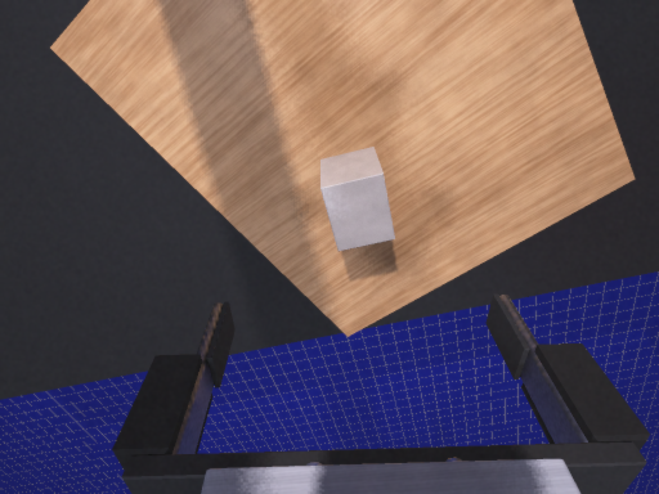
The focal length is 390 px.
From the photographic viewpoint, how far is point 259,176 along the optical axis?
0.39 meters

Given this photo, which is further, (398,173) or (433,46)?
(398,173)

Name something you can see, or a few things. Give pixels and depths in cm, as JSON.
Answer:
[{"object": "box", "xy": [357, 198], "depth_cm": 33.1}]

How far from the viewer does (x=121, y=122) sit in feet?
1.20

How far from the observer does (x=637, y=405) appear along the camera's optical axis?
1.74 meters

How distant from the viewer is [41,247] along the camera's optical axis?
0.44 meters

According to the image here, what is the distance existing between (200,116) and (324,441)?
1821 mm

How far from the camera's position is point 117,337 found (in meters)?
0.51

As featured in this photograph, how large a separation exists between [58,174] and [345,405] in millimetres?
1559

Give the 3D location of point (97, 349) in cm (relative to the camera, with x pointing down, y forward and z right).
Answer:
(13.8, 52.4, -31.4)

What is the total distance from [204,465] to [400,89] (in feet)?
1.10

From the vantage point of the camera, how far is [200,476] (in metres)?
0.10

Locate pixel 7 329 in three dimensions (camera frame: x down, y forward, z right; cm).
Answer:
(10.8, 50.3, -41.8)

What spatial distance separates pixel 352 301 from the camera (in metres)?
0.48

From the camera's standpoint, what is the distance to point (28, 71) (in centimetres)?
34.0

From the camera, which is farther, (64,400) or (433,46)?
(64,400)

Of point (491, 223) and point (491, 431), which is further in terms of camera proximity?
point (491, 431)

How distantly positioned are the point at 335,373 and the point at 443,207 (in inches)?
51.31
